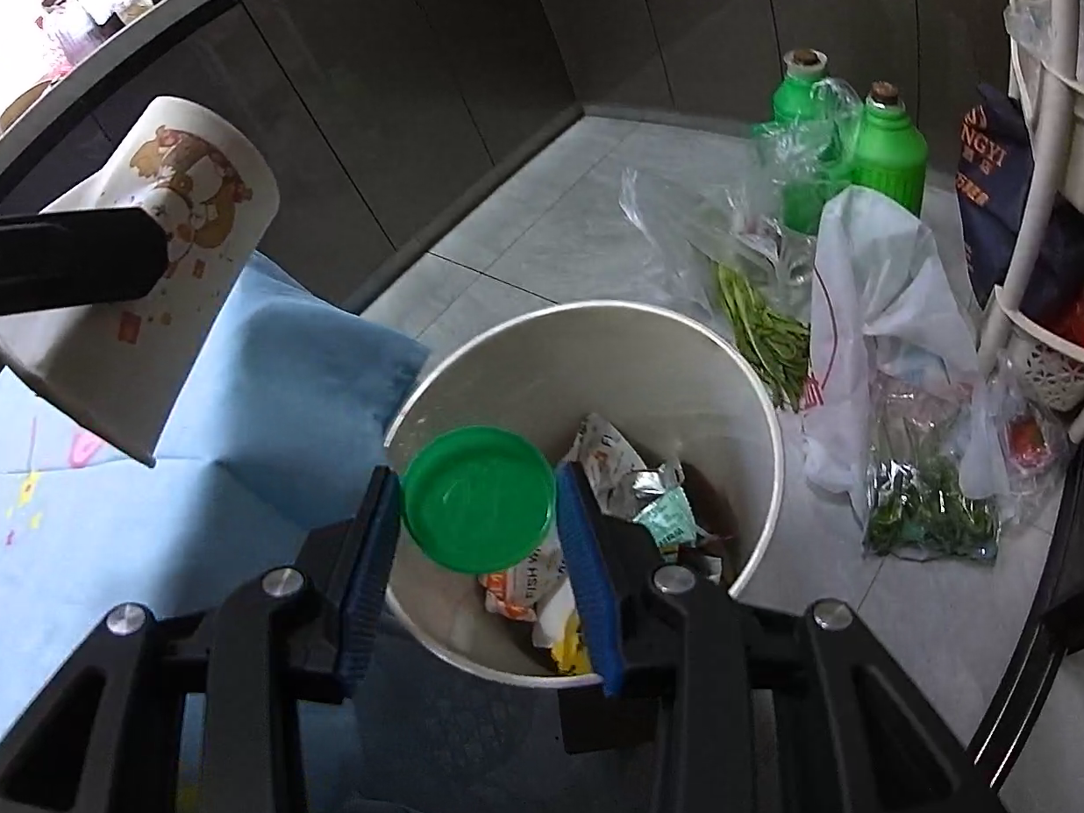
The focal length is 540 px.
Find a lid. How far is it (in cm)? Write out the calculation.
Location: (480, 489)
Edges: (478, 426), (478, 574)
Size in the image = 574 - 426 = 148 px
Real size ≈ 3.5 cm
Depth = focal length * real size / size in the image = 540 * 3.5 / 148 = 12.8 cm
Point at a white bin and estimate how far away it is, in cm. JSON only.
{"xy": [641, 367], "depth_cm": 30.0}
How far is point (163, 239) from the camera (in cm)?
9.6
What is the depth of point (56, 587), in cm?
16.6
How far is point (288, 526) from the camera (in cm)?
20.5
